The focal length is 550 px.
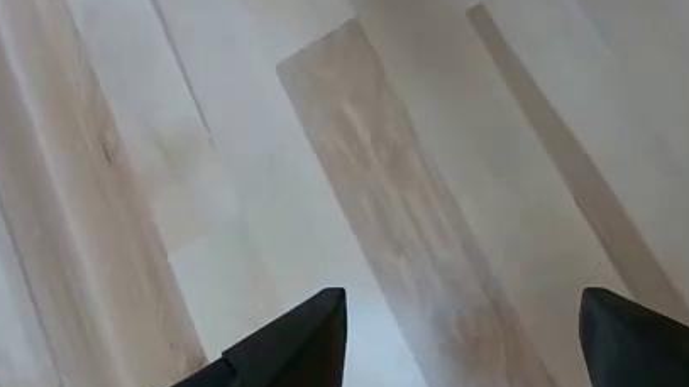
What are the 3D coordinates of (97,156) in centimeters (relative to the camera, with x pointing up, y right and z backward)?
(1.8, -12.3, -29.5)

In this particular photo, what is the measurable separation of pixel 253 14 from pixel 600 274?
7.94 inches

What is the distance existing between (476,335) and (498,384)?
21 mm

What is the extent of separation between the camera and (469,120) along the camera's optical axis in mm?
234

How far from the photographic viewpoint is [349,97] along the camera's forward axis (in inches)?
10.04

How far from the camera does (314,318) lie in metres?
0.089

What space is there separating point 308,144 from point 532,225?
10.7 centimetres

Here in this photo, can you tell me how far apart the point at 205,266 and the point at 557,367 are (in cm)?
16.3

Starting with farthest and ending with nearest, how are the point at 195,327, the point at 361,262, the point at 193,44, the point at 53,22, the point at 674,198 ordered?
the point at 53,22 → the point at 193,44 → the point at 195,327 → the point at 361,262 → the point at 674,198

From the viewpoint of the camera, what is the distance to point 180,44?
290mm

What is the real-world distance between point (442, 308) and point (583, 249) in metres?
0.062

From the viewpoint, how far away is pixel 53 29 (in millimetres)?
318

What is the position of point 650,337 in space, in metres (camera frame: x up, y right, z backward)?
(-0.021, 0.045, -0.075)

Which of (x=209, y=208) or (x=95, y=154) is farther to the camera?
(x=95, y=154)

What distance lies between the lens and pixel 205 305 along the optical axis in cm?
26.1

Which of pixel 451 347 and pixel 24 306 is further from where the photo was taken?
pixel 24 306

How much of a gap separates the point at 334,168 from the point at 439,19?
0.082 m

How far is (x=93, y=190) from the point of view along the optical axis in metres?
0.292

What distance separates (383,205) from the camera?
24.1 centimetres

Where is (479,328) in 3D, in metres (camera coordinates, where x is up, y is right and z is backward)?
(-0.056, 0.056, -0.218)

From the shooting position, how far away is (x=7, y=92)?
0.321m

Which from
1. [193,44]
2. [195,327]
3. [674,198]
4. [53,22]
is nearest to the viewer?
[674,198]

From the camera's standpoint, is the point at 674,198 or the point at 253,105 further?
the point at 253,105
